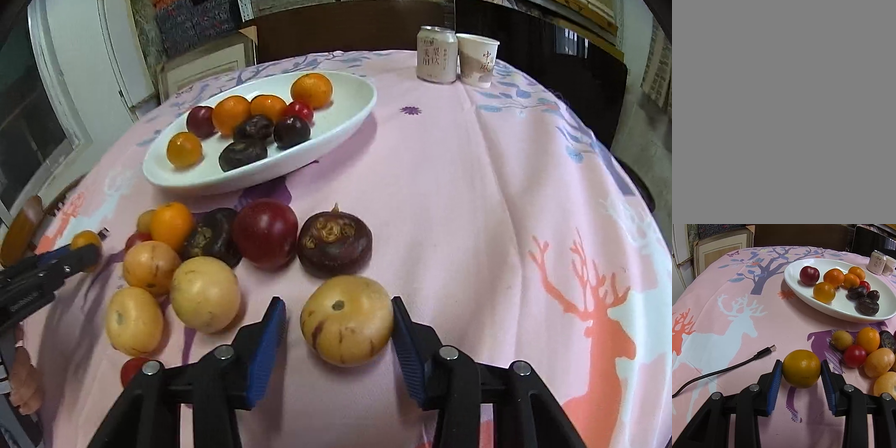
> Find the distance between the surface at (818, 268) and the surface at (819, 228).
89.1 centimeters
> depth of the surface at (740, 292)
24.9 centimeters
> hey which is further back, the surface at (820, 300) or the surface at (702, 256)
The surface at (702, 256)
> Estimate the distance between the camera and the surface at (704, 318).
19.6 centimeters
